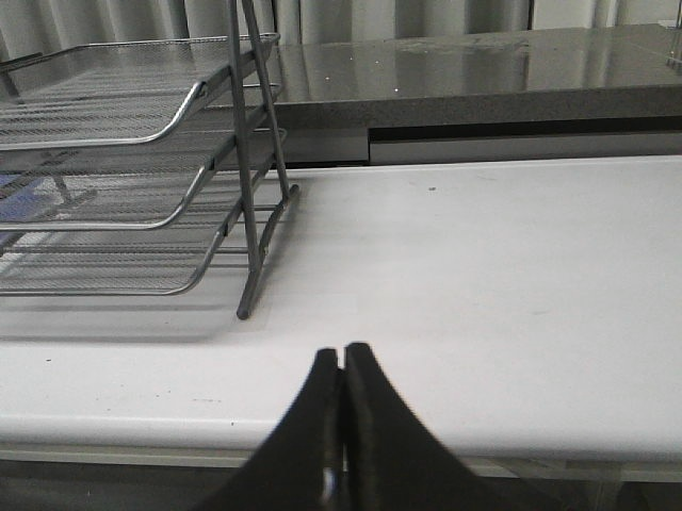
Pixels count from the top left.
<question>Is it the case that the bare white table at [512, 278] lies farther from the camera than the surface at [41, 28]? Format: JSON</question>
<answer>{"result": false}</answer>
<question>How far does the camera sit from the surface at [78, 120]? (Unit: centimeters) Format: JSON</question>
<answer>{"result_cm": 45.2}</answer>
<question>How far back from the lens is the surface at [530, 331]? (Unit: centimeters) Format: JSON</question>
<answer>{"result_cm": 40.8}</answer>
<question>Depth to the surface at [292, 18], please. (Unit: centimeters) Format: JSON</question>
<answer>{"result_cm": 122.7}</answer>
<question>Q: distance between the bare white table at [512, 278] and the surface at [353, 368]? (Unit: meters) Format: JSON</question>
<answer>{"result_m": 0.406}</answer>
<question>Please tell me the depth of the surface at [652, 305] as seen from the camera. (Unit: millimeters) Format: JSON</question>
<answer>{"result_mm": 427}</answer>
